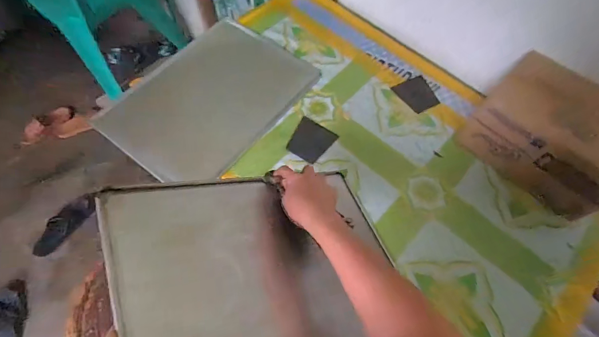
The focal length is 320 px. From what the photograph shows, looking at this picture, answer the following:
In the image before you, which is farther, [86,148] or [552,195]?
[86,148]

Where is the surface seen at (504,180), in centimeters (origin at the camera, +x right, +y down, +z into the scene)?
(42.4, 2.5, 66.7)

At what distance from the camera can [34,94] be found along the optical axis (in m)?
2.039

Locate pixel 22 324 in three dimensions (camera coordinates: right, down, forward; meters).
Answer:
(-1.025, 0.578, 1.193)

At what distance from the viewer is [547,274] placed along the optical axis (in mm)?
609

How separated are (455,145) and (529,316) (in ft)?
1.178

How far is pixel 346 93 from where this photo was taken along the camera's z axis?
830 millimetres

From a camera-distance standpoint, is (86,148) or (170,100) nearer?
(170,100)

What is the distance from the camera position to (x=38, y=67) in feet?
6.612

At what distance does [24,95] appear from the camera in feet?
6.584

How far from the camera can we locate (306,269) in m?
0.537

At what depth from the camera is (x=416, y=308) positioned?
0.340 meters

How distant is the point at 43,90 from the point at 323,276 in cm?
234.8

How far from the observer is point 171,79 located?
797 millimetres

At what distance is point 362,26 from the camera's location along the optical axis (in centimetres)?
88.4

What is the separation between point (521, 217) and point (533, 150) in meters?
0.134

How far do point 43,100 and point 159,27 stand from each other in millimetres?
990

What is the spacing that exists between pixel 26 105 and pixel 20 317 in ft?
4.700

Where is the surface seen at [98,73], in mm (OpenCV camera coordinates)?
(-899, -426, 1438)

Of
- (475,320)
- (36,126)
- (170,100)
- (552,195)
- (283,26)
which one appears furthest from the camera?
(36,126)

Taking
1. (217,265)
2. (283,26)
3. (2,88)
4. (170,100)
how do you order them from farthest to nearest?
(2,88) → (283,26) → (170,100) → (217,265)

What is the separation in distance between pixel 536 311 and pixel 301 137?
22.13 inches

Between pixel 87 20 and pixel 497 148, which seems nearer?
pixel 497 148
